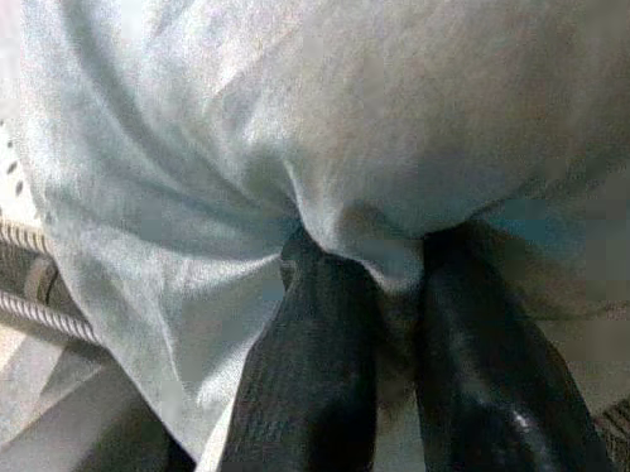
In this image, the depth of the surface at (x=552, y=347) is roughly 2.5 inches.
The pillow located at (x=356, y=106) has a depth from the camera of 2.3 inches.
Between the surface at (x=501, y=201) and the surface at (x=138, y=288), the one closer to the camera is the surface at (x=501, y=201).
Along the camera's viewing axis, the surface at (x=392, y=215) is 2.6 inches out.
